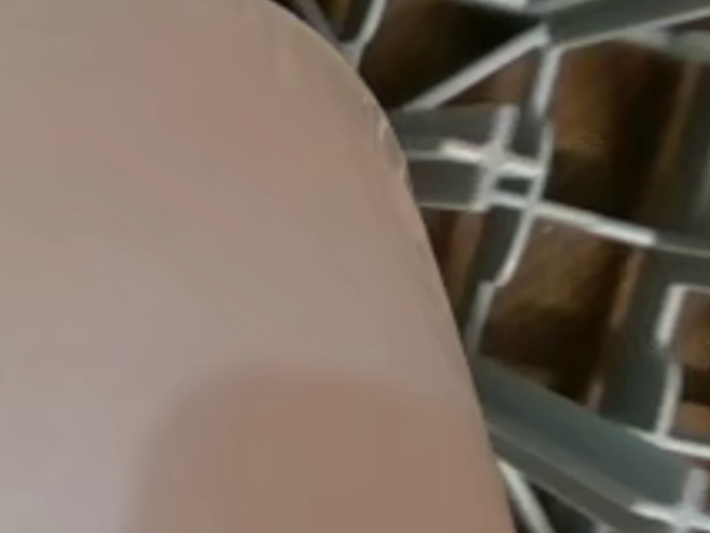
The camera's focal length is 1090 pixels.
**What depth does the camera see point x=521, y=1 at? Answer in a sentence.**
The depth is 22 centimetres.

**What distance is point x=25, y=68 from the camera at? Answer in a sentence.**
I'd estimate 9 centimetres.

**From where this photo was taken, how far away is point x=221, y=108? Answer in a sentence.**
I'd say 9 centimetres.

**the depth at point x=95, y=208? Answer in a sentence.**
The camera is 8 centimetres from point x=95, y=208.

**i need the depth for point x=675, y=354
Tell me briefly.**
Maybe 23 centimetres.

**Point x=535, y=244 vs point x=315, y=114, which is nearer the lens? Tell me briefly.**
Closer: point x=315, y=114

